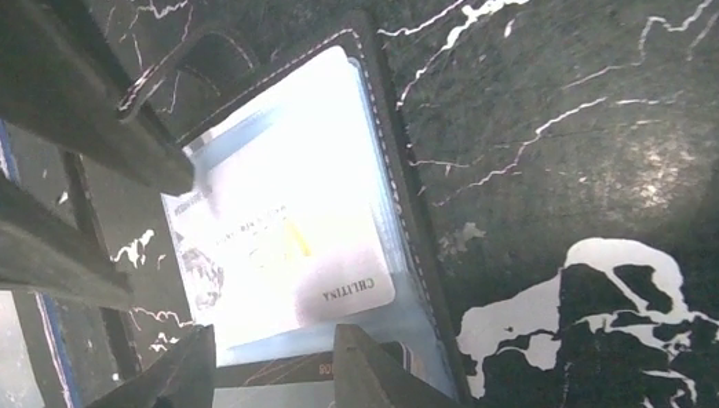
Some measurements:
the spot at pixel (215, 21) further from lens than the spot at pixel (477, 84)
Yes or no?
yes
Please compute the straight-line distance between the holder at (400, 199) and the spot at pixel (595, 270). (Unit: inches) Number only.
1.7
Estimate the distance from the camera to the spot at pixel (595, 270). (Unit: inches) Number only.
4.7
